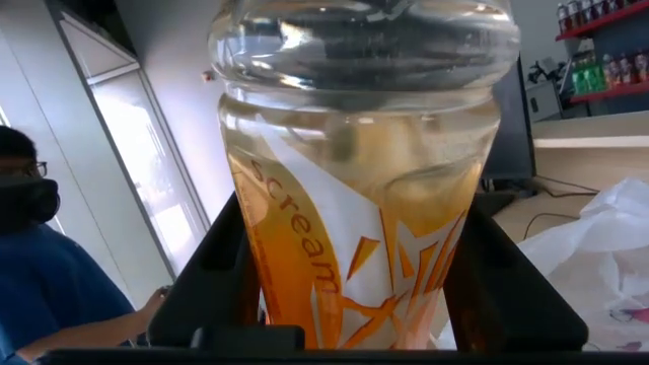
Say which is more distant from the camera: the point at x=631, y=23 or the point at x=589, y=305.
The point at x=631, y=23.

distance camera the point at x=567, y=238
0.477 m.

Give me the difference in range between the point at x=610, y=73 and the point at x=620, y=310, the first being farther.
1.517 m.

